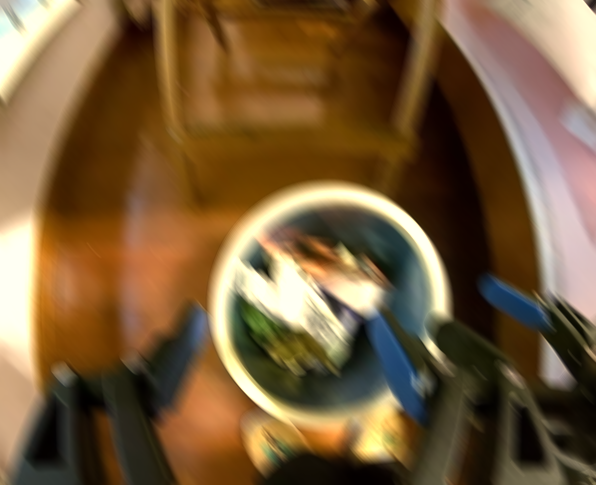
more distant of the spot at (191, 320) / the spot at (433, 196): The spot at (433, 196)
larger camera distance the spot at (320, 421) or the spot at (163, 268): The spot at (163, 268)
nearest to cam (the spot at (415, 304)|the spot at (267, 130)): The spot at (415, 304)
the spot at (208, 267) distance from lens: 44.3 cm
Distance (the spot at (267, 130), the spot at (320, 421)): 35.7 cm
